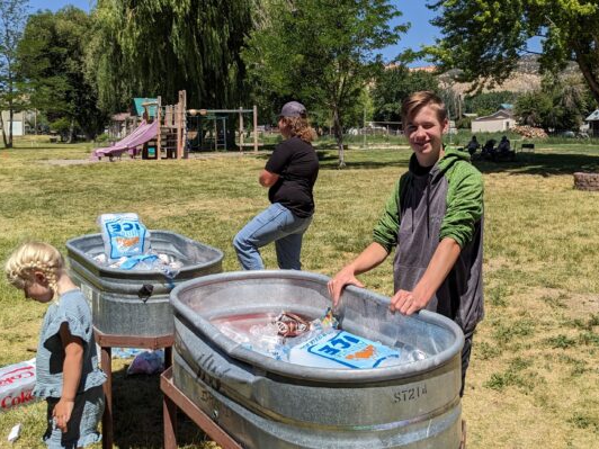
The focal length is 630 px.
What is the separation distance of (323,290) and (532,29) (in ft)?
60.9

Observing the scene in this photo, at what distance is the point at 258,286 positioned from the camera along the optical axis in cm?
275

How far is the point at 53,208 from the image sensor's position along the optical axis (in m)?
12.1

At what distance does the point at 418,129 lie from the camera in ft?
7.93

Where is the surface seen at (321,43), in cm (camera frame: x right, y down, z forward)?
(74, -614, 2121)

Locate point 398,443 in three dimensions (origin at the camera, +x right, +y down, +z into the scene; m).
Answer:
(0.27, 0.60, 1.71)

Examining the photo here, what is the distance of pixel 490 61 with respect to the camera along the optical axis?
21817mm

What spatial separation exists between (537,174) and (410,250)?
1701cm

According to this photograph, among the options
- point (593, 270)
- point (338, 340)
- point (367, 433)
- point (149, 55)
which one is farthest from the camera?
point (149, 55)

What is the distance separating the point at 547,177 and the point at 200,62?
1608cm

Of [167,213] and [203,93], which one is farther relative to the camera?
[203,93]

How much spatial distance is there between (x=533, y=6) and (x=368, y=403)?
19.1 metres

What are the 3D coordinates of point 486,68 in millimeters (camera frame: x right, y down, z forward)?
(6569, -5484, 21973)

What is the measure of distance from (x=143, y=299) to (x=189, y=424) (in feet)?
3.45

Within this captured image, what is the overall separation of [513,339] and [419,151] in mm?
3109

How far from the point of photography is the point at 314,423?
1730mm

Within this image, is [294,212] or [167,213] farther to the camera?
[167,213]

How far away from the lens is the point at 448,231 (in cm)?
229

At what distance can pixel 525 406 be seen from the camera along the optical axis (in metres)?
3.92

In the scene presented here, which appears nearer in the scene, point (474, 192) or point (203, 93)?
point (474, 192)

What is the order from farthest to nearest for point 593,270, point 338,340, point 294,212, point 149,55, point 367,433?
point 149,55 > point 593,270 > point 294,212 > point 338,340 > point 367,433

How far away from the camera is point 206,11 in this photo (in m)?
27.2

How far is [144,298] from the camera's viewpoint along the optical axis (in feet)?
10.1
